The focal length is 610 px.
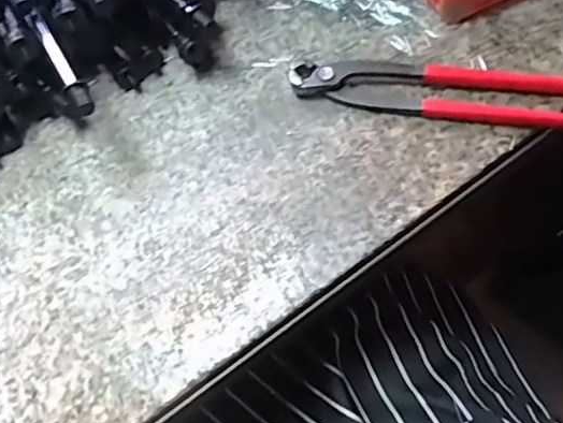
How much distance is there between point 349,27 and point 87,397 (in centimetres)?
31.7

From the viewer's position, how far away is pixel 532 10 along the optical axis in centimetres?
44.8

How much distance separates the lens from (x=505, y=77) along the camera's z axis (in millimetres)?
425

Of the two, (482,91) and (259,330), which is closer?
(259,330)

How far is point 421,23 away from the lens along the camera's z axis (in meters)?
0.453

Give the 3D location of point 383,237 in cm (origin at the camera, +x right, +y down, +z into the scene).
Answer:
(6.7, 1.7, 39.8)

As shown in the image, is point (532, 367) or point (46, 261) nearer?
point (46, 261)

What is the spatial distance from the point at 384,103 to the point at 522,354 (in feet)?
2.863

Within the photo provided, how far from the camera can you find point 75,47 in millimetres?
426

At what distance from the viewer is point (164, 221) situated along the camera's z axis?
16.36 inches

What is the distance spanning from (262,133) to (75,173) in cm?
13.5

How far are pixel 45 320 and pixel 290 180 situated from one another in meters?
0.185

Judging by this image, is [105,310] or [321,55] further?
[321,55]

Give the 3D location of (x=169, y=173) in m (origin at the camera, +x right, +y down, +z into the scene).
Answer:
(-0.078, -0.027, 0.428)

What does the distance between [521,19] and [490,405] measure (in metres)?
0.304

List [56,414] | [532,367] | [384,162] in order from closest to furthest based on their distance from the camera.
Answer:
[56,414] → [384,162] → [532,367]

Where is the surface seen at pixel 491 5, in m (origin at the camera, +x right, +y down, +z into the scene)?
(0.157, -0.154, 0.450)

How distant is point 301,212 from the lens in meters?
0.408

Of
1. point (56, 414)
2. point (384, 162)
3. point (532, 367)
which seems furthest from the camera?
point (532, 367)

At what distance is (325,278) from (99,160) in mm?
182

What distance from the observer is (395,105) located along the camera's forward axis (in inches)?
16.90

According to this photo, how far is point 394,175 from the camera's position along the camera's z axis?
0.413m

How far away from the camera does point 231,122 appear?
17.27 inches
